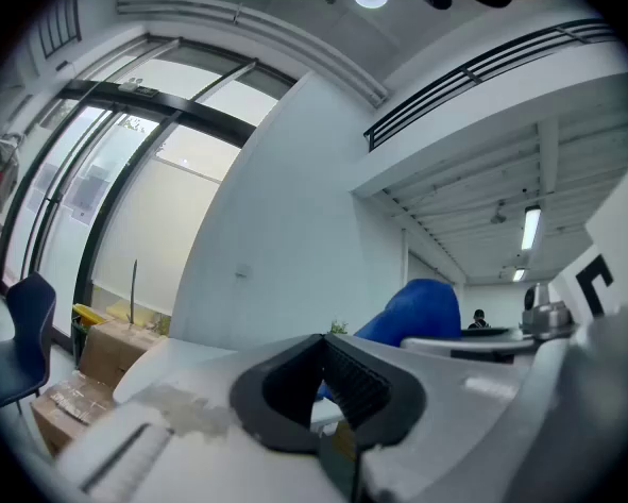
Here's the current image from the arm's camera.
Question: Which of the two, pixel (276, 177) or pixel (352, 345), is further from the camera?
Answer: pixel (276, 177)

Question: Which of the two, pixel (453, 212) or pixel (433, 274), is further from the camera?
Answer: pixel (433, 274)

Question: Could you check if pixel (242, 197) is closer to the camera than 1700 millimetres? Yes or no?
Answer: Yes.

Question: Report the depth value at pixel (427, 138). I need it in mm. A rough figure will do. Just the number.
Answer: 934

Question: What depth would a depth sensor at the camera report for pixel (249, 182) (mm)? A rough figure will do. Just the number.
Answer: 1178

